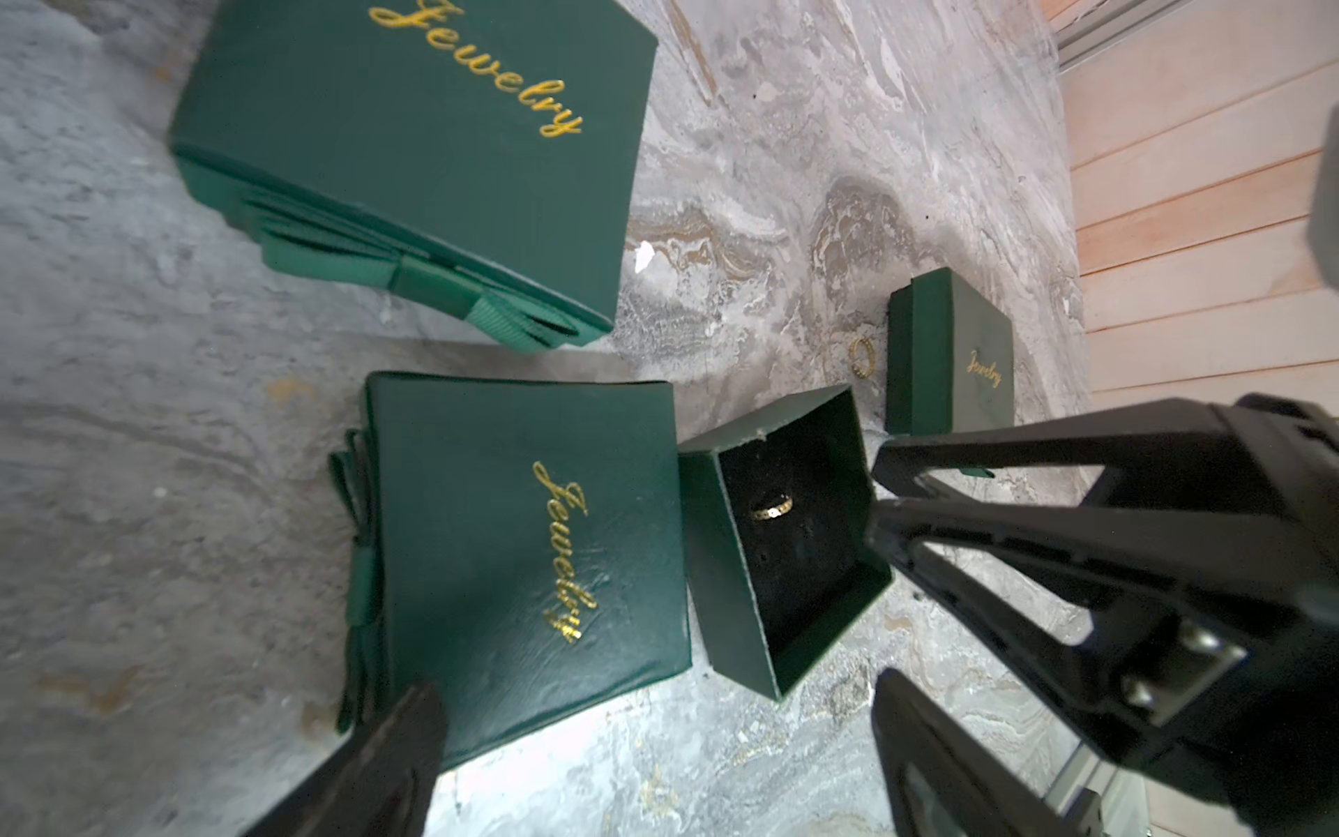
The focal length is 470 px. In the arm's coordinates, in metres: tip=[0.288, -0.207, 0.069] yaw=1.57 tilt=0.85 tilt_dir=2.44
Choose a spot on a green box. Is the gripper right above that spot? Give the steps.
Green box: at (509, 486)
Spot straight below the gripper: (581, 651)
Error right in the picture ≈ -0.021 m
Error up in the picture ≈ 0.039 m
Picture right, in the arm's axes = (cos(yaw), sin(yaw)) = (cos(1.57), sin(1.57)) = (0.001, 1.000)
Picture up, in the arm's axes = (-sin(yaw), cos(yaw)) = (-1.000, 0.001)
Move = error right * picture right + error up * picture up = -0.021 * (0.001, 1.000) + 0.039 * (-1.000, 0.001) = (-0.039, -0.021) m
Goal = tip + move = (0.288, -0.207) + (-0.039, -0.021) = (0.249, -0.228) m
Distance to move = sqrt((-0.039)^2 + (-0.021)^2) = 0.044 m
Lined up (within 0.02 m)? 0.044 >= 0.02, so no
